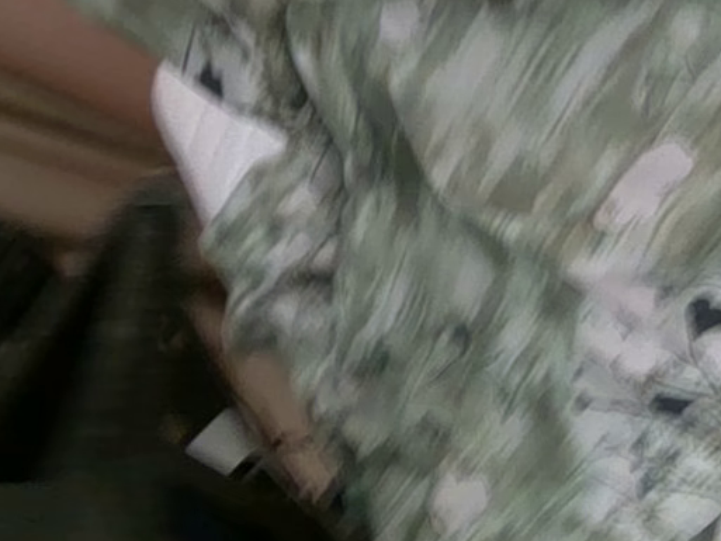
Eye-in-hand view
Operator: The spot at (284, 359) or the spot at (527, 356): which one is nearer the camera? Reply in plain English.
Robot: It's the spot at (527, 356).
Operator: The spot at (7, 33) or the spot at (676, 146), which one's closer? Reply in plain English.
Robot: It looks like the spot at (676, 146) is nearer.
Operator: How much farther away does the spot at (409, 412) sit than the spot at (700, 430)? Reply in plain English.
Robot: Around 14.6 cm deeper.
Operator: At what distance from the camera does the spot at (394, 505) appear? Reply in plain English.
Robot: I'd estimate 49.7 cm.
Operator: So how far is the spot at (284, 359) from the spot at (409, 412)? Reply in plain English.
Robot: Straight line: 14.8 cm.
